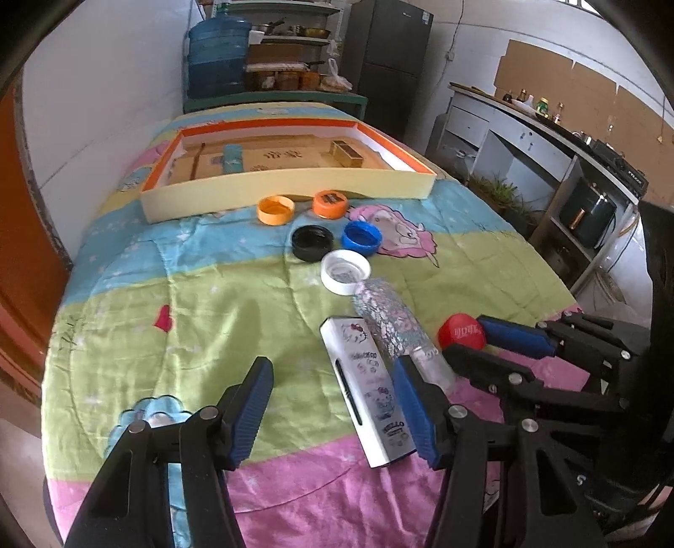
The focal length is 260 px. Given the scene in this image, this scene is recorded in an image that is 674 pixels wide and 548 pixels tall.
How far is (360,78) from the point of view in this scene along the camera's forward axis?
1.509 meters

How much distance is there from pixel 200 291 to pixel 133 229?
4.63 inches

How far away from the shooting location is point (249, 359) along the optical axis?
0.127 m

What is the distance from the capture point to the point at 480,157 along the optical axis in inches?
43.95

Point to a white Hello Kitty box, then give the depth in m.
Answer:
(366, 387), 0.115 m

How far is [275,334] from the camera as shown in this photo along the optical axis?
0.140 meters

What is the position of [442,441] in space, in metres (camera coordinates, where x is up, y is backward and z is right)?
(-0.045, -0.065, 0.034)

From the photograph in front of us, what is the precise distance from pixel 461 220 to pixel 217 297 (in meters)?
0.262

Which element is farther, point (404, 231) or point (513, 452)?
point (404, 231)

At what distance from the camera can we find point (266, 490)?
0.086m

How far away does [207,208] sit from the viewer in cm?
19.9

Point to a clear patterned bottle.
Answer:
(389, 324)

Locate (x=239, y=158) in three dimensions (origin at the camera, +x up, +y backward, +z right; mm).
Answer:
(154, -251, -107)

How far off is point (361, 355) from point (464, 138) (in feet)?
5.153

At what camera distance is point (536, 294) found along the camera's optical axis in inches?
7.89

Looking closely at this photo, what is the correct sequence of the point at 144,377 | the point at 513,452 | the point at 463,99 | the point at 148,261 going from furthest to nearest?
the point at 463,99, the point at 148,261, the point at 144,377, the point at 513,452

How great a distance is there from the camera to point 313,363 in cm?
13.1

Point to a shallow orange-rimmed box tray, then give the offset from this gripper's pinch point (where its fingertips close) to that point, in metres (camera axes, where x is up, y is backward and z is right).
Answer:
(291,185), offset (0.130, -0.081, -0.037)

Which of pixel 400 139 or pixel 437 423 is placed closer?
pixel 437 423

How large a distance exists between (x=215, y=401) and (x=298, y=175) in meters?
0.185
